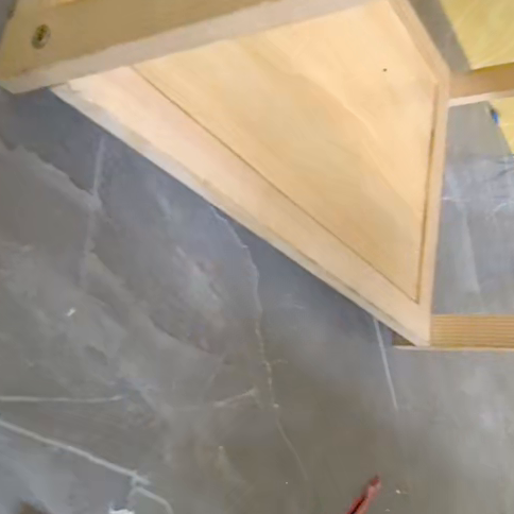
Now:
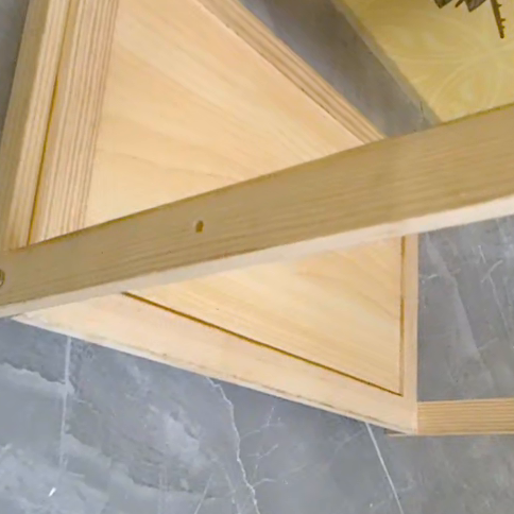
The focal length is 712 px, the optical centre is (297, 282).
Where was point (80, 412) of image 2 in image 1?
[106, 232]
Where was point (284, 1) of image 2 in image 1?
out of view
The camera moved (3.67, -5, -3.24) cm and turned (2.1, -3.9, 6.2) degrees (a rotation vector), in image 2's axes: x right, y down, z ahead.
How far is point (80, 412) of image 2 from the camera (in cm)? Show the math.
Match in image 1: (106, 232)
Lens distortion: small, but non-square pixels can throw off triangulation
Estimated depth ≈ 28.8 cm
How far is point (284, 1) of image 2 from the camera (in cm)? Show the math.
Match in image 1: out of view, so can't triangulate
Estimated depth ≈ 44.7 cm
